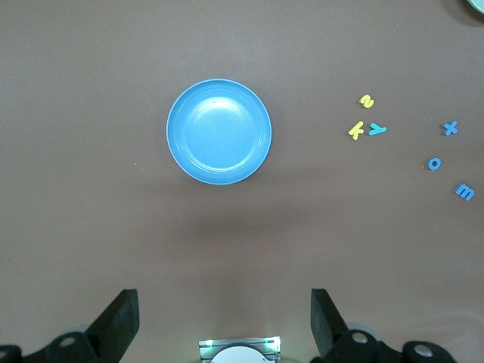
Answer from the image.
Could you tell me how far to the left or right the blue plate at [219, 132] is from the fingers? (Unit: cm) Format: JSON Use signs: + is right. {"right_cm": -3.8}
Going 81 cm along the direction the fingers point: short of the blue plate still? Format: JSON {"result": false}
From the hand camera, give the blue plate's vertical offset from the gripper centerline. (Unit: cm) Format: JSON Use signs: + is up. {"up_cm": 12.7}
